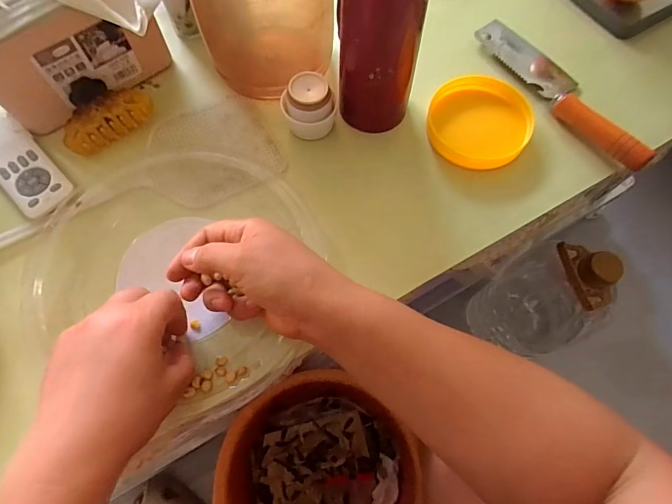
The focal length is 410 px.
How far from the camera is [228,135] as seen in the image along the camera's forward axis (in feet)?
1.330

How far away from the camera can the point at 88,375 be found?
23.1cm

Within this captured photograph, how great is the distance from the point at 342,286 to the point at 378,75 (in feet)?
0.621

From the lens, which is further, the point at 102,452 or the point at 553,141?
the point at 553,141

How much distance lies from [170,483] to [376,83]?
715 millimetres

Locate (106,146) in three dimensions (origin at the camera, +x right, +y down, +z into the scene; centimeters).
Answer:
(-22.3, -10.3, 40.0)

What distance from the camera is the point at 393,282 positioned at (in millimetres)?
348

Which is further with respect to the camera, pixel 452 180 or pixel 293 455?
pixel 293 455

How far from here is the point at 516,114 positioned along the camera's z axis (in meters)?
0.386

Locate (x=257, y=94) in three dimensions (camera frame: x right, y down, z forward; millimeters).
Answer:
(-81, -162, 423)

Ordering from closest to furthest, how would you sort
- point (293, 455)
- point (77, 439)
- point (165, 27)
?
point (77, 439) < point (165, 27) < point (293, 455)

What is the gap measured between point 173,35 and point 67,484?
440 mm

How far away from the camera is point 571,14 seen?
1.526 feet

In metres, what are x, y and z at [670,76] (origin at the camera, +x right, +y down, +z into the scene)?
(0.352, -0.185, 0.432)

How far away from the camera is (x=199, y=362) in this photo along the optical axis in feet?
1.067

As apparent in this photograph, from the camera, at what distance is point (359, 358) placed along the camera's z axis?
26.6 cm

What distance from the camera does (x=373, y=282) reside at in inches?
13.69

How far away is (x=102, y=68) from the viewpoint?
1.286 ft

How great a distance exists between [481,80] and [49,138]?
431 mm

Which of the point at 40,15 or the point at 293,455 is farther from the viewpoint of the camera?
the point at 293,455

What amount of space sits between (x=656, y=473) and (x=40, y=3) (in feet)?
1.812

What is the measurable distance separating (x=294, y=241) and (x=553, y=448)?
0.199 m

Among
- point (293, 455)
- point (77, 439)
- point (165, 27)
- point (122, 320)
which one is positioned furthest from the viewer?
point (293, 455)
